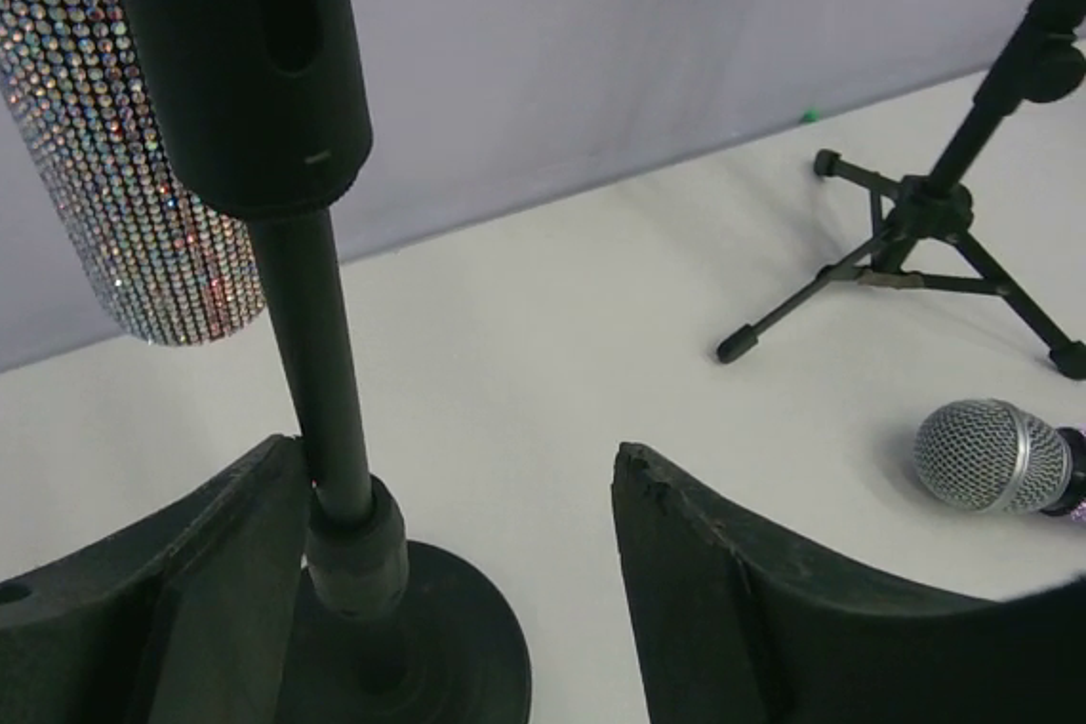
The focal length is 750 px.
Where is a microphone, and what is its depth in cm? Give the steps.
Pixel: (985, 456)
Edge pixels: (996, 512), (1007, 402)
Size in the image = √((1007 - 996)² + (512 - 402)²) = 111 px
Physical size ≈ 4.7 cm
Distance from the camera = focal length × physical size / size in the image = 750 × 4.7 / 111 = 31.8 cm
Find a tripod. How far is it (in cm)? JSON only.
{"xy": [1041, 67], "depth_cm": 29.1}
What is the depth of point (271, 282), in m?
0.110
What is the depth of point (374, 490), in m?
0.159
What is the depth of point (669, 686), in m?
0.107
